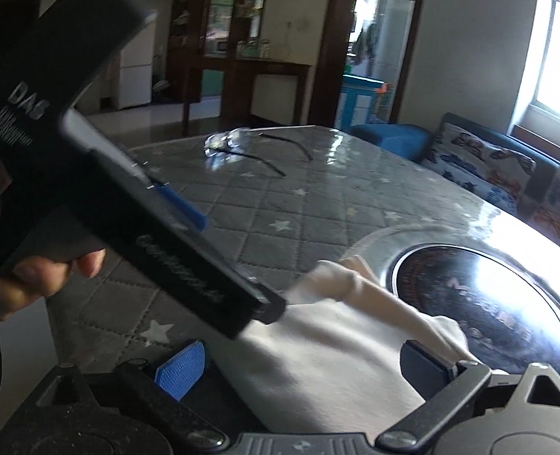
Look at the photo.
distance between the spot at (247, 120) and the spot at (366, 26) (m)	2.04
the spot at (417, 291) camera distance (m)	0.30
range to the spot at (247, 120) (m)	3.32
the spot at (225, 120) depth from viewpoint (m)	3.32
